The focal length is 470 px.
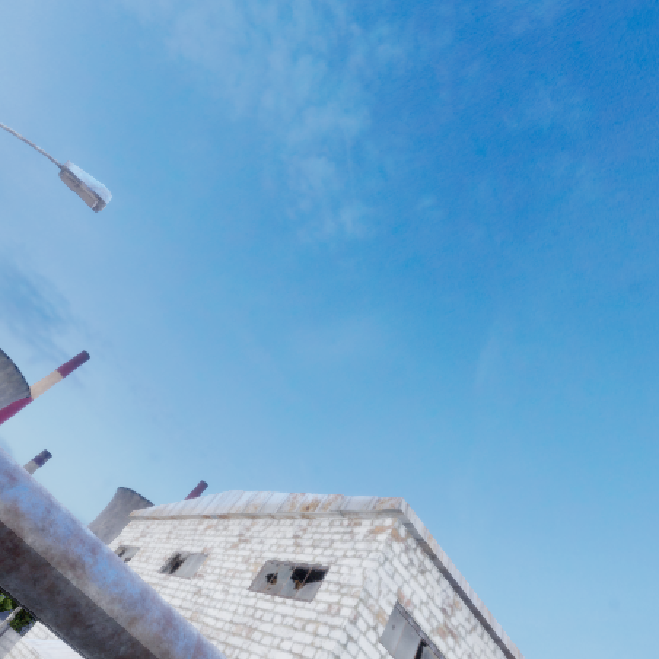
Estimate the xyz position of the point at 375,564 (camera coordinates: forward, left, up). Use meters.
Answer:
(10.41, -1.08, -5.58)

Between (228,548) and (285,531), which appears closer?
(285,531)

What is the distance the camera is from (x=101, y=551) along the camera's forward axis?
3110 mm

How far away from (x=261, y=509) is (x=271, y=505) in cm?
47

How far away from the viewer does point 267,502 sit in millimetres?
15678

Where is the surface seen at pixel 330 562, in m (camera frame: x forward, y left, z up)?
(11.40, -0.01, -6.05)

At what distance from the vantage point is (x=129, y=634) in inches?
117

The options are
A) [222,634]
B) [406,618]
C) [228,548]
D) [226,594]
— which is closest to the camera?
[406,618]

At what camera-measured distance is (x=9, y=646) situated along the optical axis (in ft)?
165

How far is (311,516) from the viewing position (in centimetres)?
1366

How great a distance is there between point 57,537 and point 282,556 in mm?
11301

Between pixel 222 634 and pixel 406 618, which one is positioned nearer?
pixel 406 618

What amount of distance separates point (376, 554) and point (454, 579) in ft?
8.86

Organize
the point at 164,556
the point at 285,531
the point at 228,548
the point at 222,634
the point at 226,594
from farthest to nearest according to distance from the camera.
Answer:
the point at 164,556
the point at 228,548
the point at 285,531
the point at 226,594
the point at 222,634

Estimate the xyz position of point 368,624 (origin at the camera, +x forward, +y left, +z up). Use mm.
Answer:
(9725, -861, -6630)

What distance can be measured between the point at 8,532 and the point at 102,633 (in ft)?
3.05

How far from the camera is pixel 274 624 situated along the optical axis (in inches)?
417

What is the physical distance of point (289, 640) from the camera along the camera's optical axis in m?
9.85

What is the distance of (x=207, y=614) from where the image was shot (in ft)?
41.2

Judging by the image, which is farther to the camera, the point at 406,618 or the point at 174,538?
the point at 174,538

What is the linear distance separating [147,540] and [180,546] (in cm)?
363

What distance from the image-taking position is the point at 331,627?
947cm

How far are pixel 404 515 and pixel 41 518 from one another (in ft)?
31.9
